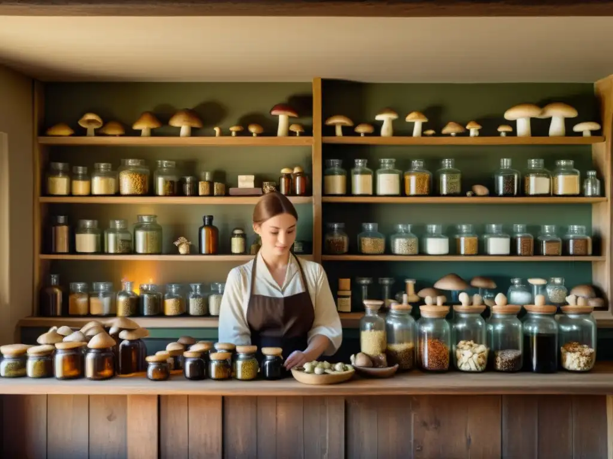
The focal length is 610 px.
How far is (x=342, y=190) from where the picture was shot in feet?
11.7

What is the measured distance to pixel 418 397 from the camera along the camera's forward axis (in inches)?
90.1

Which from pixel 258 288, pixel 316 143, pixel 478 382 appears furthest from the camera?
pixel 316 143

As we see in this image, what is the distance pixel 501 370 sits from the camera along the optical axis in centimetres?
242

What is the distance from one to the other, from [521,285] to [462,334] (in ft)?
4.31

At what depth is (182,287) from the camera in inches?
149

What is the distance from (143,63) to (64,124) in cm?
73

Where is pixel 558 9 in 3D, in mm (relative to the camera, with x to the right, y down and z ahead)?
(786, -685, 1893)

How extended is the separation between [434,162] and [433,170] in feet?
0.16

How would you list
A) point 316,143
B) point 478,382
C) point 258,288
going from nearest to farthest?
point 478,382, point 258,288, point 316,143

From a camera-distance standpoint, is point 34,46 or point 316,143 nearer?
point 34,46

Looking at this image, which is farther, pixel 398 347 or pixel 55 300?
pixel 55 300

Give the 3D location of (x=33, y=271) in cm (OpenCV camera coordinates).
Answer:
(-160, 24, 356)

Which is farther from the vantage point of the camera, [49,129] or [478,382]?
[49,129]

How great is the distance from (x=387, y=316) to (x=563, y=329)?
72cm

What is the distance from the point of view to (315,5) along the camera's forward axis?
187 cm

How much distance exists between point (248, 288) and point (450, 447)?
110cm

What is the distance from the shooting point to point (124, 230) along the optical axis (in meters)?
3.62

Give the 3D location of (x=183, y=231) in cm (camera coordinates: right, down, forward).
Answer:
(-76, 1, 377)

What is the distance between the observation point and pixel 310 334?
9.30 feet

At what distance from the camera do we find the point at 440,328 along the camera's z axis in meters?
2.44

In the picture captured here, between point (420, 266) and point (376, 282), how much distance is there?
0.96ft

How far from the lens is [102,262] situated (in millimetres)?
3783
